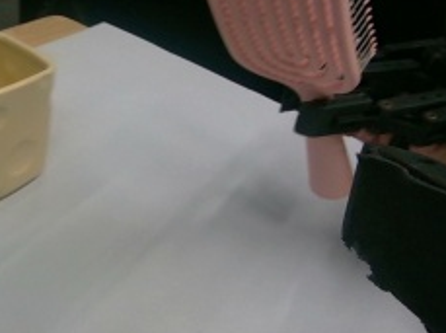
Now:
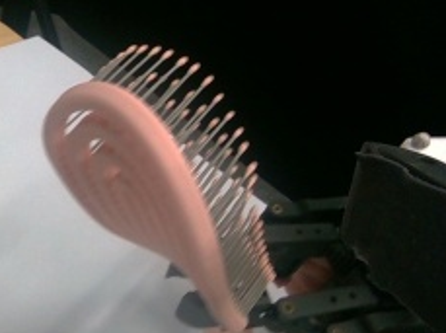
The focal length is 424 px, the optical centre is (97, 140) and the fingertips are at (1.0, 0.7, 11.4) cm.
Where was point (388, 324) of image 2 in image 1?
out of view
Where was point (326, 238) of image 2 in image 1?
[408, 67]
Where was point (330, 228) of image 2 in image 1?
[410, 62]
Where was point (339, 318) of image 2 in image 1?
[431, 107]
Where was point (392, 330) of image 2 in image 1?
out of view
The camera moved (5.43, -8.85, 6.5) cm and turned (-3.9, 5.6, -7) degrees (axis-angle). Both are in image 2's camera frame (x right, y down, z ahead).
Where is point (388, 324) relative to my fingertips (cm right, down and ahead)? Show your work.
Match in image 1: out of view, so can't triangulate
Depth: about 18.5 cm
Right of the camera = (x - centre x) * depth / focal length = (388 - 97) * 18.5 / 424 = 12.7 cm
Down from the camera = (y - centre y) * depth / focal length = (324 - 140) * 18.5 / 424 = 8.0 cm
Offset = (right, down, depth) - fingertips = (12.7, 8.0, 18.5) - (1.0, 0.7, 11.4) = (11.7, 7.3, 7.1) cm
Would the fingertips close on that exact spot? no
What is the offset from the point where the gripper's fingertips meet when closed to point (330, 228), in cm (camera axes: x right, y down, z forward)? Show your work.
Match in image 1: (410, 62)
Lens distortion: small
Without the rotation = (410, 62) rotated by (3.9, -5.6, 7) degrees = (362, 72)
Disparity in y = 72 - 228 = -156 px
Pixels from centre = 72 - 140 = -68 px
Depth = (focal length * move down - pixels from centre * move ahead) / disparity = (424 * (-8.85) - (-68) * 6.5) / (-156) = (-3752.4 - (-442)) / (-156) = -3310.4 / (-156) = 21.2 cm
Right of the camera = (x - centre x) * depth / focal length = (330 - 97) * 21.2 / 424 = 11.6 cm
Down from the camera = (y - centre y) * depth / focal length = (228 - 140) * 21.2 / 424 = 4.4 cm
Offset = (right, down, depth) - fingertips = (11.6, 4.4, 21.2) - (1.0, 0.7, 11.4) = (10.6, 3.7, 9.8) cm
Would the fingertips close on that exact spot? no
